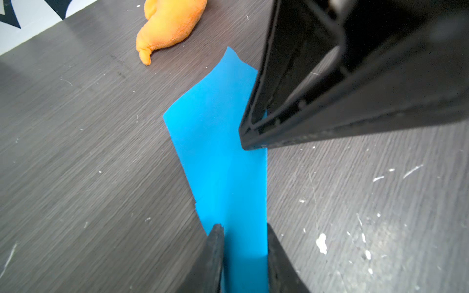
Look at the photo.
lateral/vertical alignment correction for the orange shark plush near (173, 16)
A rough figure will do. 79 millimetres left; 125 millimetres up
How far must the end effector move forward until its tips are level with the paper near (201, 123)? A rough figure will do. 90 millimetres
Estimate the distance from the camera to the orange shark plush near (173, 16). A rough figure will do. 202 millimetres
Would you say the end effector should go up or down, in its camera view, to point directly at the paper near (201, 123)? up
